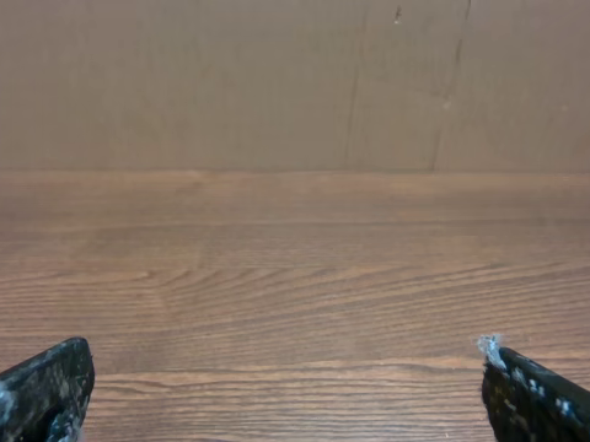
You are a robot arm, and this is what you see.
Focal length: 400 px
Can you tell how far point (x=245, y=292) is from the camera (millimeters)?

373 mm

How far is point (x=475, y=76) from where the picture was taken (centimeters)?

58.8 cm

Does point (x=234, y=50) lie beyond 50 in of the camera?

no

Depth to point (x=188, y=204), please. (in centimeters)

51.6 cm

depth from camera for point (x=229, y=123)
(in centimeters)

58.6 cm

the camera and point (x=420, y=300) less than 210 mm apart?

no

